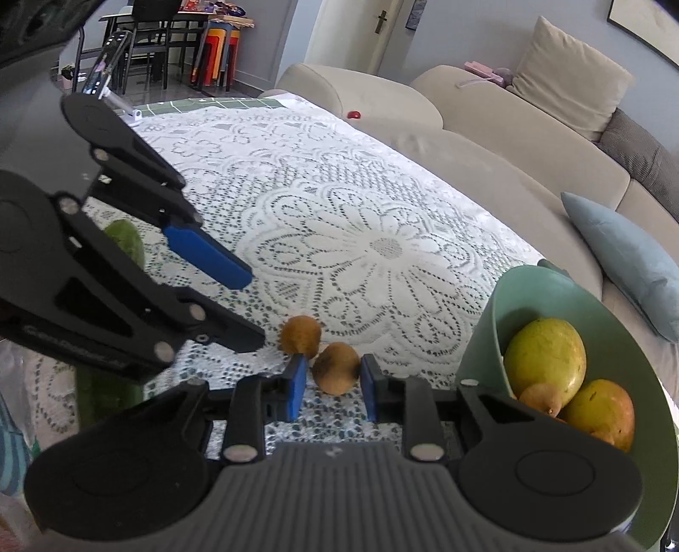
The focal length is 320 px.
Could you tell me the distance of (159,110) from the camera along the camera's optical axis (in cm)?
44.0

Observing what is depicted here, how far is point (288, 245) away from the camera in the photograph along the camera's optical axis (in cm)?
25.8

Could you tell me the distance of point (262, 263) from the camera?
0.233 meters

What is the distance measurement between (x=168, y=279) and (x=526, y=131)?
1.242 metres

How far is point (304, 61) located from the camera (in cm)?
202.7

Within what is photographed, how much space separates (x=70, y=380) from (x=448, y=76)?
4.822 ft

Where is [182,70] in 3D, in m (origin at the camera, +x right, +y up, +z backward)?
(-1.675, 2.371, -2.599)

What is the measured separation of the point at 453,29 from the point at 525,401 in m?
1.685

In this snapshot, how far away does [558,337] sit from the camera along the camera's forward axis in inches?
6.54

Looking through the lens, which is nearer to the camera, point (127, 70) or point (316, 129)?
point (316, 129)

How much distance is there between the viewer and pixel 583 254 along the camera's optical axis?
51.4 cm

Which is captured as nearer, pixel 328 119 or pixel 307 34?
pixel 328 119

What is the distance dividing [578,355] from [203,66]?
2.904m

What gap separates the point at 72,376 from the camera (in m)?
0.125

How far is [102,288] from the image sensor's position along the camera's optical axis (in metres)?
0.074

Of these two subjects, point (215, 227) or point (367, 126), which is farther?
point (367, 126)

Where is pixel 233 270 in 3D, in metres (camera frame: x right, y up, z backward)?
(-0.055, 0.009, -0.166)

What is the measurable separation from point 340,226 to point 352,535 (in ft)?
0.918

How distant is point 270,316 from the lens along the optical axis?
0.654 ft

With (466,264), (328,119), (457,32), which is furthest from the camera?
(457,32)

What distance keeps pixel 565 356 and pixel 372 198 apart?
10.83 inches

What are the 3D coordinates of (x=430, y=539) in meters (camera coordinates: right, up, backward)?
(0.013, -0.036, -0.033)

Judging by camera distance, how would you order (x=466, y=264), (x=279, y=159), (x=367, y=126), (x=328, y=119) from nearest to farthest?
(x=466, y=264) → (x=279, y=159) → (x=328, y=119) → (x=367, y=126)
